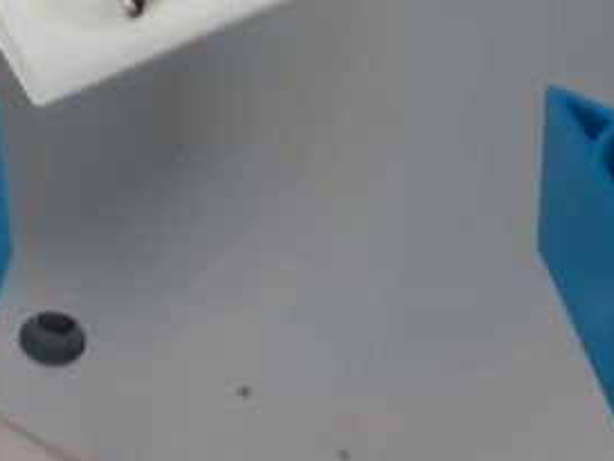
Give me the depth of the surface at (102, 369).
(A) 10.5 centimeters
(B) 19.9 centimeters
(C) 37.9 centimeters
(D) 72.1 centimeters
(C)
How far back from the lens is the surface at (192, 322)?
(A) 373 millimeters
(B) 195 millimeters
(A)
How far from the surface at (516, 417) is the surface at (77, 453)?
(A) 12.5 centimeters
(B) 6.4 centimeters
(A)
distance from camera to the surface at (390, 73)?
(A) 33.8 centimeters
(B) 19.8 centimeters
(A)
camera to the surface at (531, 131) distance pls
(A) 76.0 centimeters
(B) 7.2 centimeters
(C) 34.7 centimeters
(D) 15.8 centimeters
(C)
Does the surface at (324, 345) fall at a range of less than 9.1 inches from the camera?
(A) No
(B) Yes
(A)
